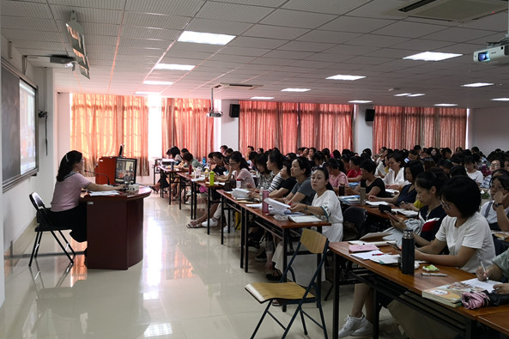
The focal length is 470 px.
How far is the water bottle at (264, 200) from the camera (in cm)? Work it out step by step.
Edges: (265, 189), (265, 214)
Physical size ≈ 24.8 cm
Size in pixels = 214 − 189 = 25 px
Distance = focal length × physical size / size in pixels = 470 × 24.8 / 25 = 466.2 cm
